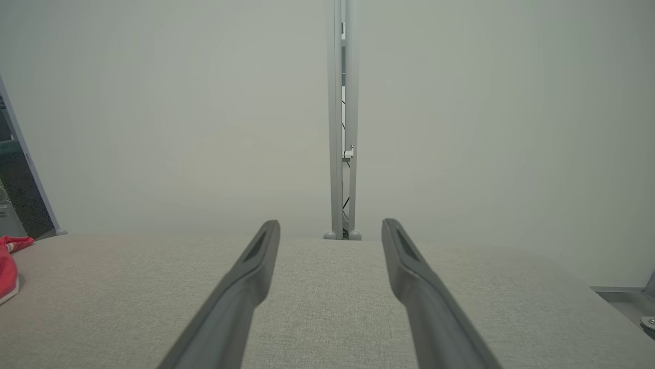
Pixel [260, 291] is at a depth of 8.2 centimetres.
Pixel [172, 315] appears at a camera distance of 28.7 centimetres.
The distance from the camera to pixel [519, 31] exceeds that to pixel [564, 355] by 31.4 centimetres.
The camera is separated from pixel [257, 52] by 61.8 centimetres.
